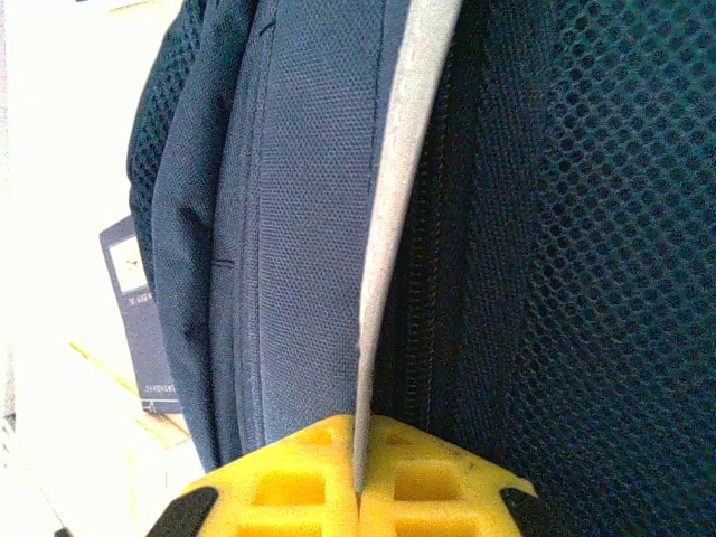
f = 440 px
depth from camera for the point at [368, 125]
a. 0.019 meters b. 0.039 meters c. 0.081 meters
c
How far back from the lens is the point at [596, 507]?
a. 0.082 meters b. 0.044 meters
a
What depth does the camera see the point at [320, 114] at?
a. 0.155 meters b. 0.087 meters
b
